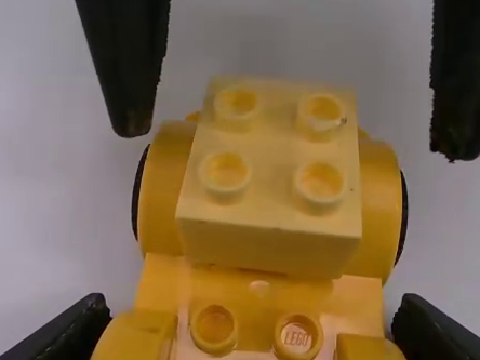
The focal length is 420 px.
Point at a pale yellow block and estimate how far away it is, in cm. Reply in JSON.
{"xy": [268, 183], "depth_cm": 7.8}
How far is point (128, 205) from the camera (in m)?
0.121
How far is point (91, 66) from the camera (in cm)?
15.1
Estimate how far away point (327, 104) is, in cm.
8.6
